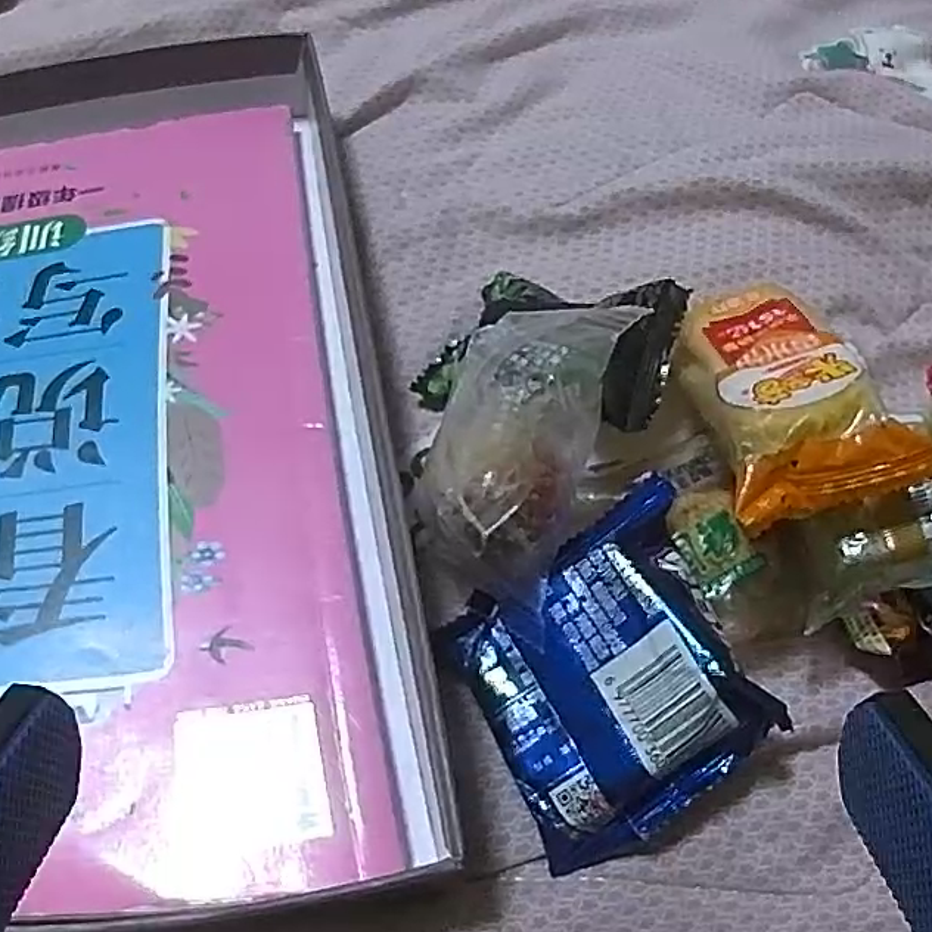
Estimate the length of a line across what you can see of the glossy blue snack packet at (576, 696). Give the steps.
Real span ~ 5.3 cm
Edge pixels: (496, 738), (713, 627)
Span in the image = sqrt((713 - 496)**2 + (738 - 627)**2) = 244 px
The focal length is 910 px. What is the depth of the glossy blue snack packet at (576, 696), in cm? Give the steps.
Depth = focal length * real span / span in the image = 910 * 5.3 / 244 = 19.8 cm
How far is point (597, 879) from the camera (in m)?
0.186
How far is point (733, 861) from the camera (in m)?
0.188
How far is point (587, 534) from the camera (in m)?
0.212
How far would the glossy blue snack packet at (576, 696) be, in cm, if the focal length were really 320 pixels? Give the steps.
Depth = focal length * real span / span in the image = 320 * 5.3 / 244 = 7.0 cm
